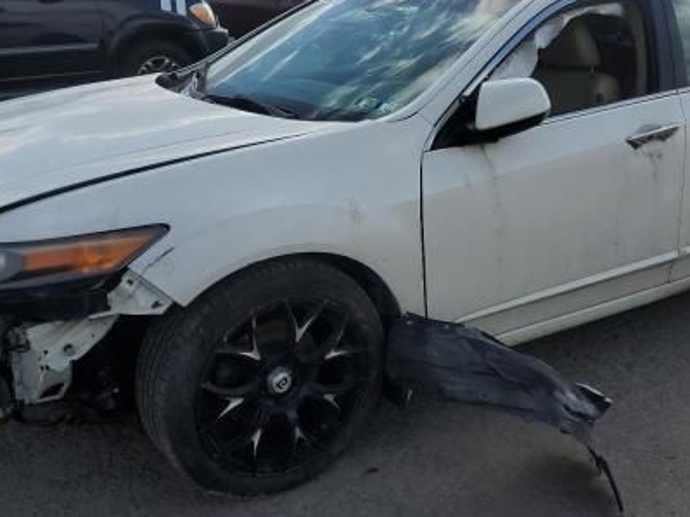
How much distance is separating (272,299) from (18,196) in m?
0.75

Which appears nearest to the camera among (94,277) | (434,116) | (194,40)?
(94,277)

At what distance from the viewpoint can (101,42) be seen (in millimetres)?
8322

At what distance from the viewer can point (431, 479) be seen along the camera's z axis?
298 cm

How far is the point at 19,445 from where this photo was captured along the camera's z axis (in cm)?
321

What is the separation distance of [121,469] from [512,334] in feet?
4.51

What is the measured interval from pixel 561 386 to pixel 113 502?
141 cm

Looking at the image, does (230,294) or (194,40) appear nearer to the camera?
(230,294)

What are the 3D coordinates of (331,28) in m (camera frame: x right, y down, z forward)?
(-0.06, -0.92, 3.74)

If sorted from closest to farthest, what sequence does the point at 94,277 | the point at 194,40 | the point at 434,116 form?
the point at 94,277 → the point at 434,116 → the point at 194,40

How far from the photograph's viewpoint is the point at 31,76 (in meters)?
8.06

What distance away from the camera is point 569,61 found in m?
3.46

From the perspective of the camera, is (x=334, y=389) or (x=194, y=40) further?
(x=194, y=40)

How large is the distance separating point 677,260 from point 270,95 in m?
1.71

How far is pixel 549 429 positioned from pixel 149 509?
1356 millimetres

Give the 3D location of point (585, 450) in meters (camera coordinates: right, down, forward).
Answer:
(0.80, 0.64, 3.13)

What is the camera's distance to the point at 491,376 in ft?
9.57

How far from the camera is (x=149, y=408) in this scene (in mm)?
2679

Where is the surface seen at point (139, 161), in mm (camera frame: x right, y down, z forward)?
(-589, -279, 2727)

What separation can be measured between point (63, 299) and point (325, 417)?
35.5 inches

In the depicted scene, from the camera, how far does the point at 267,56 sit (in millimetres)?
3785

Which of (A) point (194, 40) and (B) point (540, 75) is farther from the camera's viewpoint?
(A) point (194, 40)

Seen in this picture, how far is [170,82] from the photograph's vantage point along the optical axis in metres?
3.93
